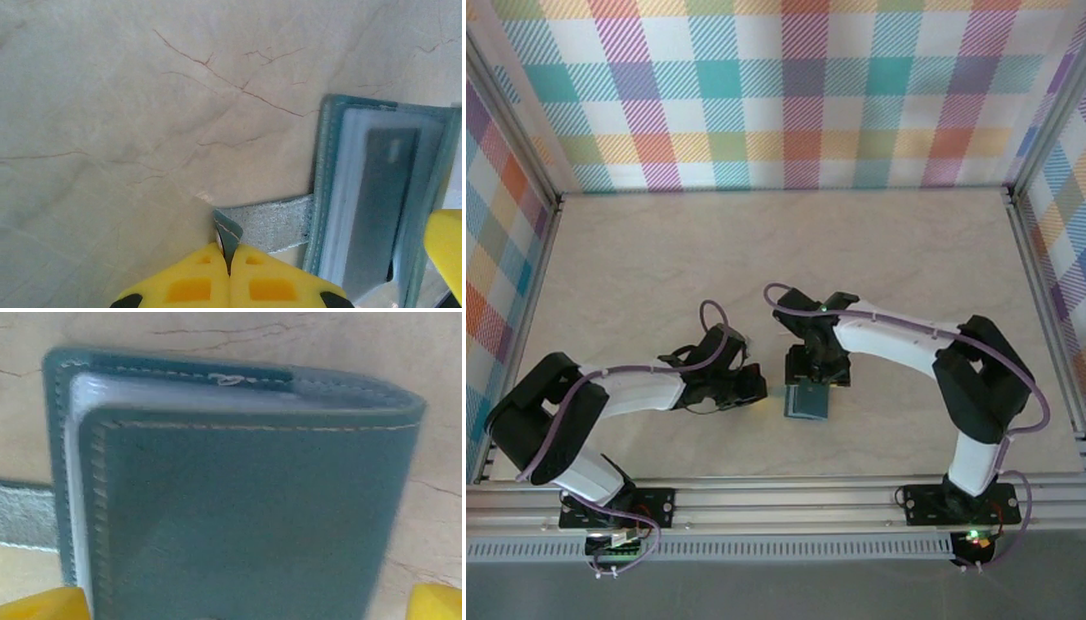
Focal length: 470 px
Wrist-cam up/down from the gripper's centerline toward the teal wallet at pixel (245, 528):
Up.
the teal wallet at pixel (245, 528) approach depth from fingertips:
1 centimeter.
